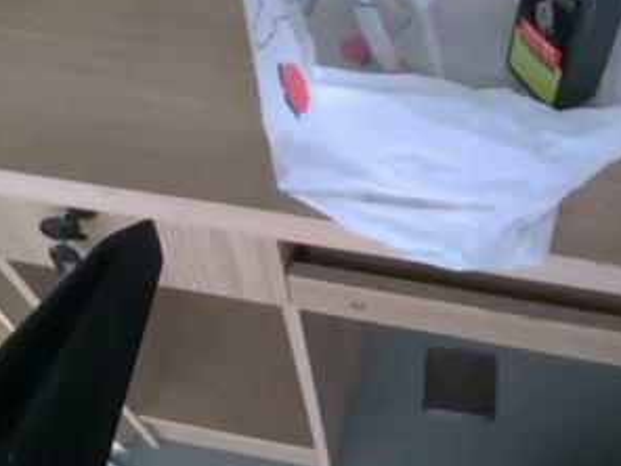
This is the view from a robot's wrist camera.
<question>camera distance: point (x=233, y=278) less than point (x=496, y=437)?</question>
<answer>Yes.</answer>
<question>camera distance: point (x=208, y=452) less than point (x=485, y=32)?</question>
<answer>No.</answer>
<question>camera distance: point (x=588, y=446) less than point (x=580, y=164)?</question>
<answer>No.</answer>
<question>What's the straight distance from point (x=208, y=452) over to point (x=588, y=446)? No need to be exact.</question>
<answer>Roughly 23 in.</answer>
<question>How far away from the viewer does point (x=313, y=437) sit? No need to be exact.</question>
<answer>Roughly 37 in.</answer>
